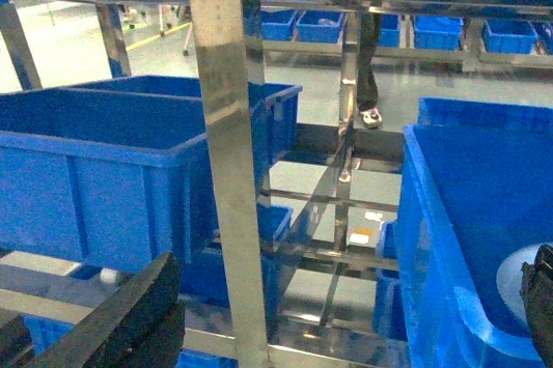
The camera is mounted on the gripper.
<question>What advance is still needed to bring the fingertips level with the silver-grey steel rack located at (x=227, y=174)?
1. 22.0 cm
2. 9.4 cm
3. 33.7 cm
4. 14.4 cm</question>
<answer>1. 22.0 cm</answer>
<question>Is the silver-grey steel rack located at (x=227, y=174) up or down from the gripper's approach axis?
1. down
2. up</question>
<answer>1. down</answer>
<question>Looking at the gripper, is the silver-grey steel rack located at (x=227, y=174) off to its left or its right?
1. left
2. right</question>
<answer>1. left</answer>
